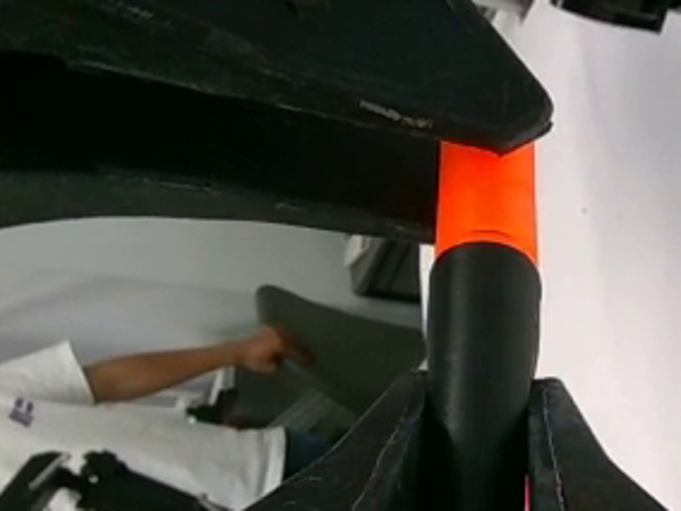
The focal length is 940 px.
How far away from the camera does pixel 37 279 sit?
279.7cm

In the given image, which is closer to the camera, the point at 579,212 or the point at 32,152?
the point at 32,152

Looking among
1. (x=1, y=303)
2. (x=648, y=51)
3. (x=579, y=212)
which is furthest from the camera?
(x=1, y=303)

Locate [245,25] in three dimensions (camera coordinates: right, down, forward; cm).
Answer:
(-1.3, -3.2, 13.5)

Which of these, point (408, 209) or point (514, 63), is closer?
point (514, 63)

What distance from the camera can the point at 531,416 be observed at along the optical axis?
0.121 m

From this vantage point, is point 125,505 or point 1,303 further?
point 1,303

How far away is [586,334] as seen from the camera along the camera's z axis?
23.82 inches

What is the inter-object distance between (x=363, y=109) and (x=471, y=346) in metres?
0.038

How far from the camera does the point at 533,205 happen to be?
0.139m

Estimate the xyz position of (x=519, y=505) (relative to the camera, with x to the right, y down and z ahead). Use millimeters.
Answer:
(22, 31, 115)

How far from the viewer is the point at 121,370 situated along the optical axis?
182.0 centimetres

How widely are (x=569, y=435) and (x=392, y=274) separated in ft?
9.224

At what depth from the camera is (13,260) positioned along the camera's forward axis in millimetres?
2781

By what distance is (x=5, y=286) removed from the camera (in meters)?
2.803

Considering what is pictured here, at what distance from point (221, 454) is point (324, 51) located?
1641 mm

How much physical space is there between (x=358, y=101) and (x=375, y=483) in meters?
0.059

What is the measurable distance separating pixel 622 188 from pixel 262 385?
1820 millimetres

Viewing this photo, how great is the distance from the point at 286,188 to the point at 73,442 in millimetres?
1563

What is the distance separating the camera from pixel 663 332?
1.686 feet

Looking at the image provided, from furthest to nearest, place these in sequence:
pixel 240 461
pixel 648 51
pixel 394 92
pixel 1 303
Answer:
pixel 1 303 → pixel 240 461 → pixel 648 51 → pixel 394 92

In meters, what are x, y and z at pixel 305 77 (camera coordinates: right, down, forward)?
(-0.004, -0.025, 0.135)

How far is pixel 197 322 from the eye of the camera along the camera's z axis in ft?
9.307
